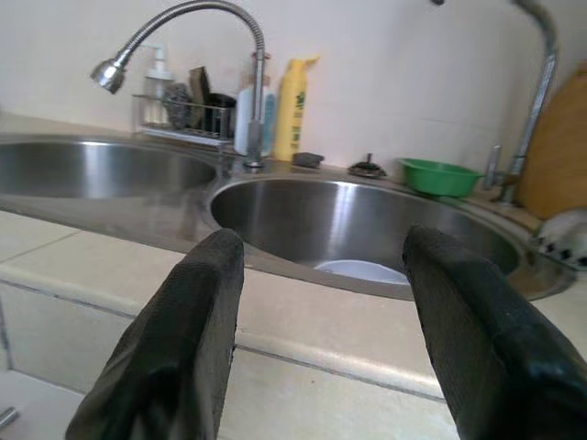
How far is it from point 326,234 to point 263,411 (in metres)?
0.444

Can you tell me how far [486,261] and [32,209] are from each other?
380 millimetres

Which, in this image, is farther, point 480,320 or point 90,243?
point 90,243

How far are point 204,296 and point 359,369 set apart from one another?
0.149 metres

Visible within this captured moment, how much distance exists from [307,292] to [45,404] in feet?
0.656

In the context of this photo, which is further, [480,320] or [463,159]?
[463,159]

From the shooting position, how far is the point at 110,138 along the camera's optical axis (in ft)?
2.479

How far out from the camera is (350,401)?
0.633 feet

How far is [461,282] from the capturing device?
0.228ft

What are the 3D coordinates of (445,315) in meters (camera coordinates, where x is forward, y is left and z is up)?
(0.075, -0.031, -0.020)

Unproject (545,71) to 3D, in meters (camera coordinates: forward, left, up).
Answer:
(0.552, -0.375, 0.214)

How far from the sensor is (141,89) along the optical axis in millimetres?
814

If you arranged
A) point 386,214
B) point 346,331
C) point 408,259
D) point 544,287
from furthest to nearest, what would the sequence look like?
point 386,214 → point 544,287 → point 346,331 → point 408,259

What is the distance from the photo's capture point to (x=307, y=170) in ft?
2.295

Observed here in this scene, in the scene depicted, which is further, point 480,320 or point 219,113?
point 219,113

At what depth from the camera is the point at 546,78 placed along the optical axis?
21.75 inches

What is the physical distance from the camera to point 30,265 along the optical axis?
0.245 m

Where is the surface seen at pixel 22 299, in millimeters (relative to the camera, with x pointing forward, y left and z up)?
(231, 169, -52)

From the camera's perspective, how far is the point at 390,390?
18.6 centimetres

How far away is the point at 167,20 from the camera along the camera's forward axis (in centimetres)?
56.7

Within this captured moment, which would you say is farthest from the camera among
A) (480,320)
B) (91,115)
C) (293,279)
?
(91,115)

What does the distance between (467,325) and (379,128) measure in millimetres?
689

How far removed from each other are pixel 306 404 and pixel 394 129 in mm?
604
